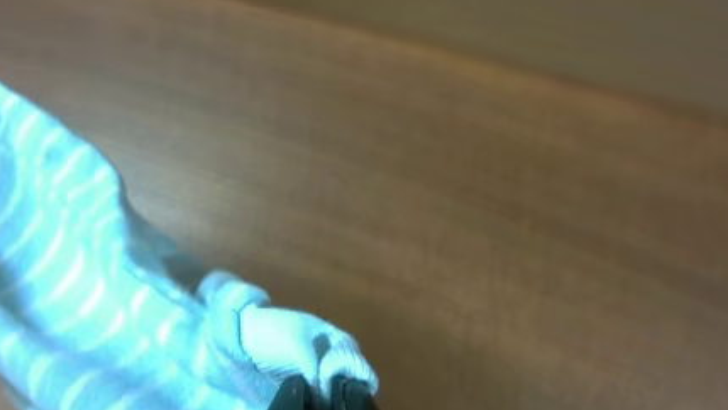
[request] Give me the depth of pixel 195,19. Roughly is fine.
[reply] The z-distance from the camera to pixel 195,19 is 0.40 metres.
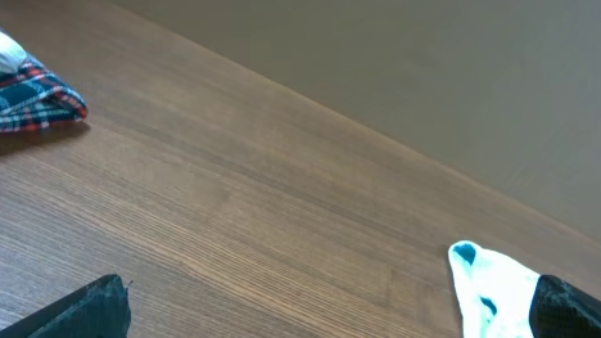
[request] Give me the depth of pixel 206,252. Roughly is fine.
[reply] The z-distance from the camera to pixel 206,252 is 0.32 metres.
